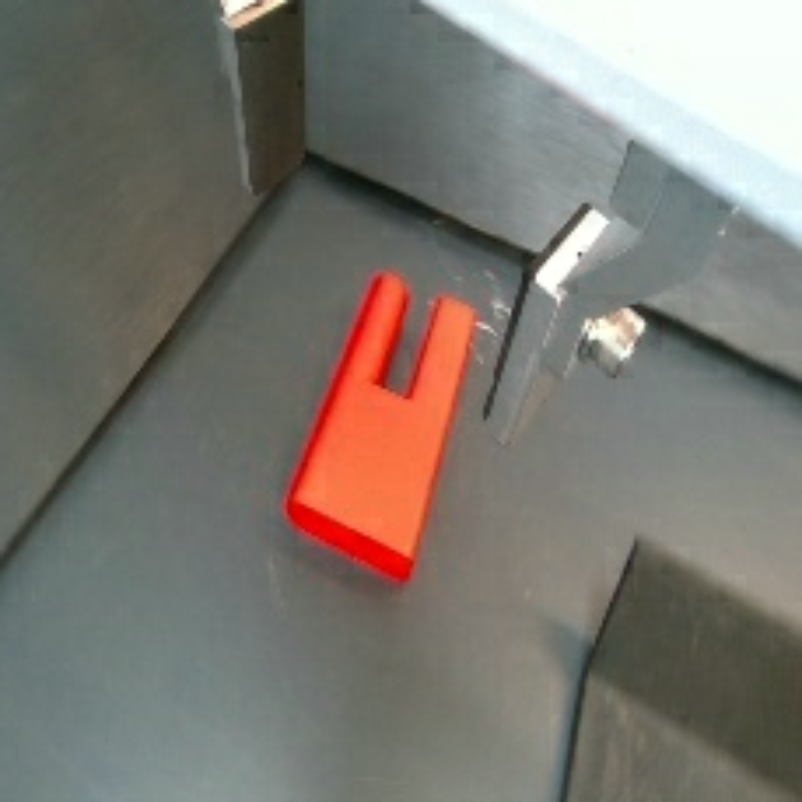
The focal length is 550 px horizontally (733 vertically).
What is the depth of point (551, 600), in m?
0.213
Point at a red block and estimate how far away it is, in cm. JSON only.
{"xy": [369, 478], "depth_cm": 21.3}
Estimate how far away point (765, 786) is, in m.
0.179
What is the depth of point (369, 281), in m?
0.289
